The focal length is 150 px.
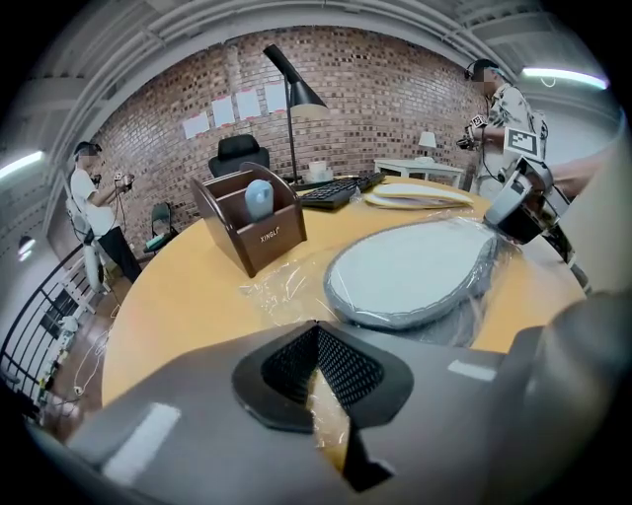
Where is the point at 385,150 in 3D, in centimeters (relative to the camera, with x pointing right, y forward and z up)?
(81.8, 145.2, 116.4)

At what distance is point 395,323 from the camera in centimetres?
8.2

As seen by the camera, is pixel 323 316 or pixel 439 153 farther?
pixel 439 153

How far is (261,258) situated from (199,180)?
188.7 cm

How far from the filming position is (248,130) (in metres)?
1.180

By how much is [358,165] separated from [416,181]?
4.036 ft

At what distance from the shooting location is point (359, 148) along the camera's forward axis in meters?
1.424

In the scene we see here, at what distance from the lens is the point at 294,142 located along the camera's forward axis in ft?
4.338

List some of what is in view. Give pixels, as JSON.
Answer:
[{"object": "slipper", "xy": [409, 272]}]

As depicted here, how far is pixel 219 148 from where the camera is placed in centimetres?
90.6

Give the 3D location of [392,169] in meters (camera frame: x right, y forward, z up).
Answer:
(0.739, 1.233, 0.778)

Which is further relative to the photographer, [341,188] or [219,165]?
[219,165]

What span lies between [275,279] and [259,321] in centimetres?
5.2

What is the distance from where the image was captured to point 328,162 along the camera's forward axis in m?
1.477

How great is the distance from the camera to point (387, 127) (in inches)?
51.32

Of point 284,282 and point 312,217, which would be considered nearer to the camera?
point 284,282

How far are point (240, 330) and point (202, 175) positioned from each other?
1927 mm

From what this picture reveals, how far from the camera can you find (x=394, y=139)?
138.3 centimetres
